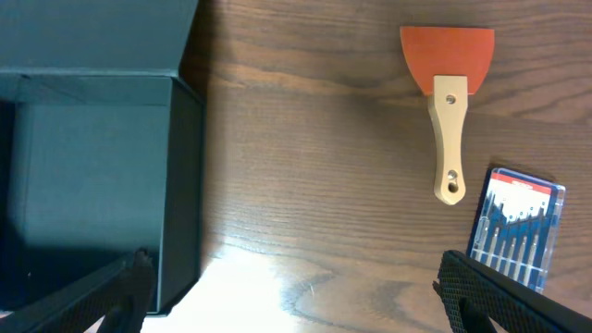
If you stood where the camera is, facing the same way, which way, left or right, would you turn your head to look straight at the beige tool handle? Format: JSON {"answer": "right"}
To make more packing room between the gripper and the beige tool handle, which direction should the beige tool handle be pushed, as seen from the camera, right or left? Format: JSON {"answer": "right"}
